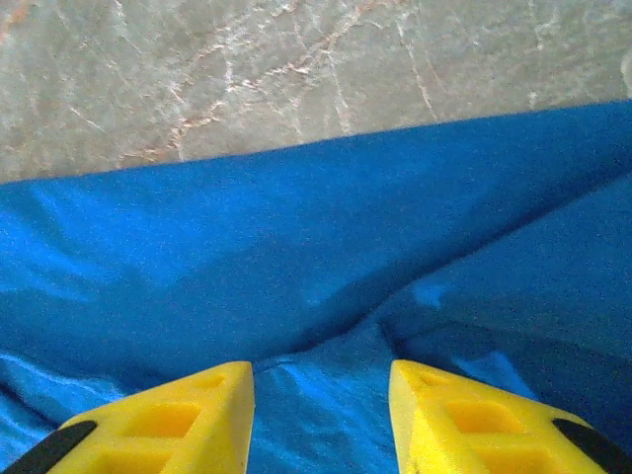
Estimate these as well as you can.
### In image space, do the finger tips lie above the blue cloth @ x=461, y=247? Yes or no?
No.

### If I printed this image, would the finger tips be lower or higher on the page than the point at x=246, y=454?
In the image, the finger tips appear higher than the point at x=246, y=454.

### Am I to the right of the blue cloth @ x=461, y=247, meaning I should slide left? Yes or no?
no

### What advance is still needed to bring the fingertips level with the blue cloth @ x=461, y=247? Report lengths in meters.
I'd say 0.02 m.

